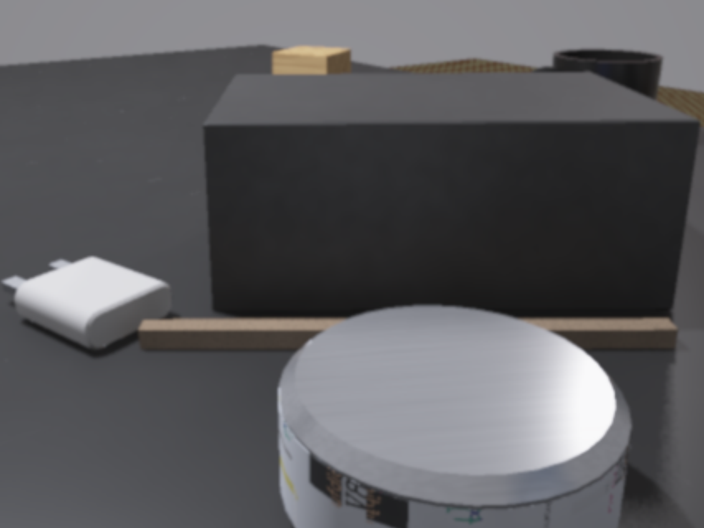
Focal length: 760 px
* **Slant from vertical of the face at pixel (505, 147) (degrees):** 0
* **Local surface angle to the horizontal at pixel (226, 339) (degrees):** 88
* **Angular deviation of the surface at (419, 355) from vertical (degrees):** 90
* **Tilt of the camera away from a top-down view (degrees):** 67
